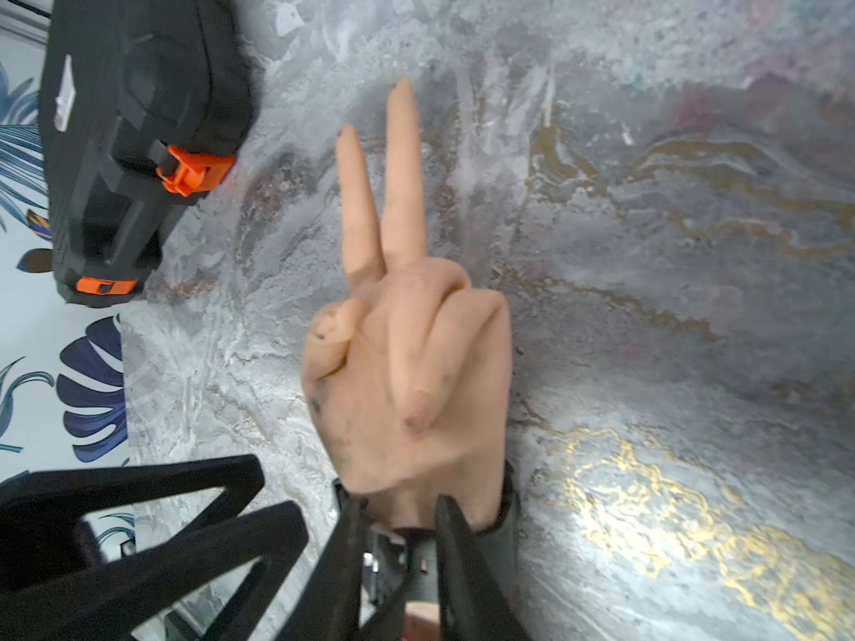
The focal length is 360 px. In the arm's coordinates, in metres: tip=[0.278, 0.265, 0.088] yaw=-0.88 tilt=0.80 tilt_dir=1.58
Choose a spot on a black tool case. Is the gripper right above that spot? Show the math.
Black tool case: pixel (146, 114)
Where the gripper would land: (471, 473)
Error right in the picture ≈ -0.220 m
Error up in the picture ≈ 0.173 m
Picture right, in the arm's axes = (cos(yaw), sin(yaw)) = (cos(-0.88), sin(-0.88)) = (0.637, -0.771)
Picture up, in the arm's axes = (-sin(yaw), cos(yaw)) = (0.771, 0.637)
Move = error right * picture right + error up * picture up = -0.220 * (0.637, -0.771) + 0.173 * (0.771, 0.637) = (-0.007, 0.280) m
New position = tip + move = (0.278, 0.265) + (-0.007, 0.280) = (0.271, 0.545) m
Length of the move = sqrt((-0.007)^2 + 0.280^2) = 0.280 m
Lined up (within 0.02 m)? 0.280 >= 0.02, so no
